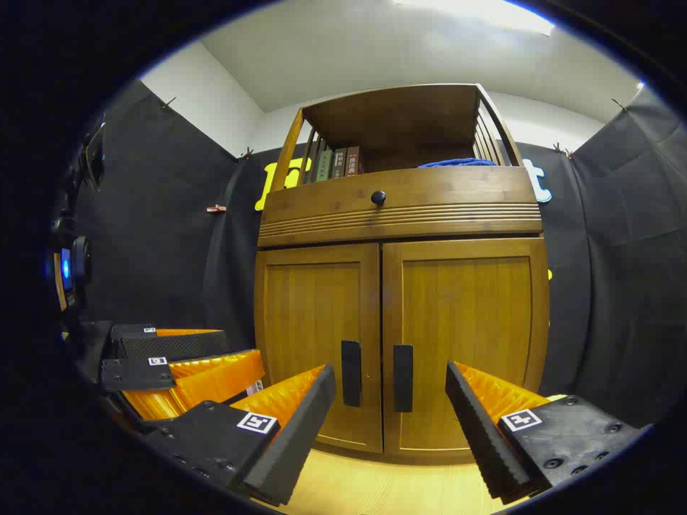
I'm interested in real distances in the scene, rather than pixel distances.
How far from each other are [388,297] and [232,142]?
5.678 feet

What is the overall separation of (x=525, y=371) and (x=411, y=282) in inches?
10.37

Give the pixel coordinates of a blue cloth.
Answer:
(461, 162)

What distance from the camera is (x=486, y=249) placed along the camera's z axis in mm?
299

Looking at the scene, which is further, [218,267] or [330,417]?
[218,267]

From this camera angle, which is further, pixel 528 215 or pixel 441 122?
pixel 441 122

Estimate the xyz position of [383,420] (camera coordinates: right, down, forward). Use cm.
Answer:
(5.6, 35.0, 32.7)

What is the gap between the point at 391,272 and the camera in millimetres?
356

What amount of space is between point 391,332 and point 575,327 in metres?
0.960

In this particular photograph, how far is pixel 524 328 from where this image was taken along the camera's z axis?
0.252 meters

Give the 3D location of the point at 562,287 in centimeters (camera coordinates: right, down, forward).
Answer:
(88.9, 14.1, 61.4)

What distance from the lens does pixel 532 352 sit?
0.234 meters

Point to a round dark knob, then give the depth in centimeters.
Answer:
[378, 197], 37.4 centimeters

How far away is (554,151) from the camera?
678mm

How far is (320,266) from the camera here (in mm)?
412

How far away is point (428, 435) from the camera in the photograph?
0.276 meters

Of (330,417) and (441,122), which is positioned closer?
(330,417)

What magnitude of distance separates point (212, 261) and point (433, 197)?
3.184 feet

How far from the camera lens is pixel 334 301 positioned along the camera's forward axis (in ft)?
1.285
